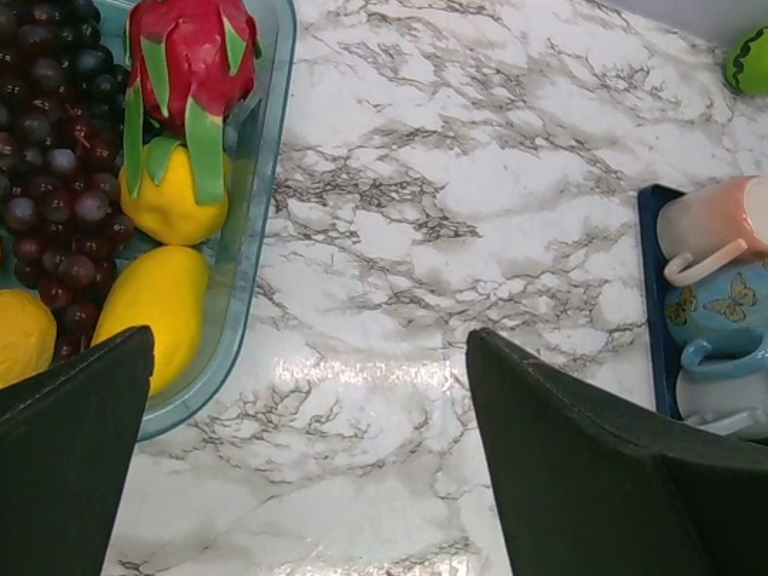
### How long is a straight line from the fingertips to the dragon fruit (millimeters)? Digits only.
284

